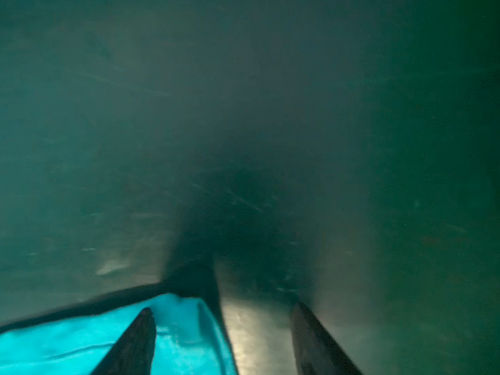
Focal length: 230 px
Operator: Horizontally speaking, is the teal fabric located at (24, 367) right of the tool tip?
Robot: No.
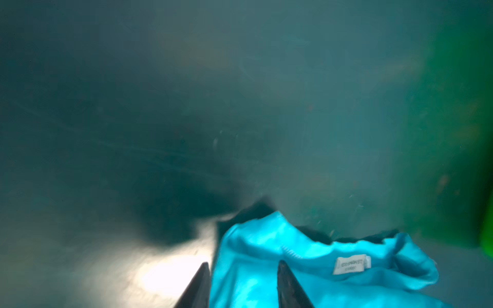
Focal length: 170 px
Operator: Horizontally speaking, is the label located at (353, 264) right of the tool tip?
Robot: Yes.
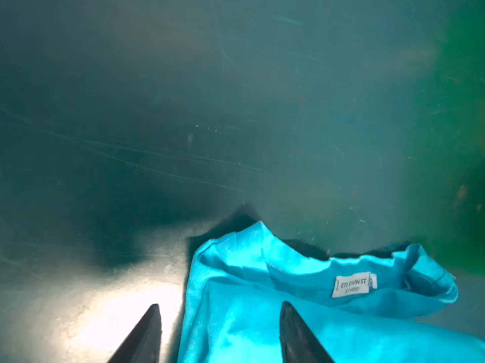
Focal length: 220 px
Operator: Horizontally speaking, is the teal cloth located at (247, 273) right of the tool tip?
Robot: Yes.
